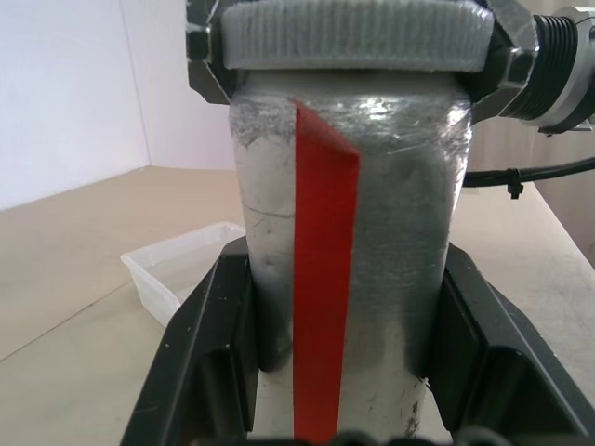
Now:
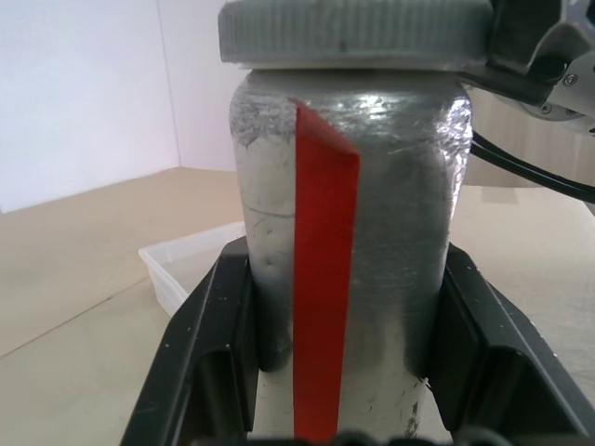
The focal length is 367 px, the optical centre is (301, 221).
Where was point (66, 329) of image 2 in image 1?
[50, 337]
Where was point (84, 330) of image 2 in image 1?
[69, 337]
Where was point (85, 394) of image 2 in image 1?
[78, 400]
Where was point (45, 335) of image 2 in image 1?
[28, 345]
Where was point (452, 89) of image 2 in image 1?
on the gripper
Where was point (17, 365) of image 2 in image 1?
[3, 377]
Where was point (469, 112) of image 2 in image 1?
on the gripper
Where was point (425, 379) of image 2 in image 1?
on the gripper
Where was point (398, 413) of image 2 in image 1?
on the gripper
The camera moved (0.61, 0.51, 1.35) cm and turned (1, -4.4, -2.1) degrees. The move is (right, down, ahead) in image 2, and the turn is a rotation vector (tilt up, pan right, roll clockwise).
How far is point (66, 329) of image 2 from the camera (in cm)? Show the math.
Same point in image 1: (50, 337)
Lens distortion: too large to triangulate
Depth by eye ≈ 29.3 cm
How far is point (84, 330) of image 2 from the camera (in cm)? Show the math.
Same point in image 1: (69, 337)
Lens distortion: too large to triangulate
Depth by eye ≈ 29.1 cm
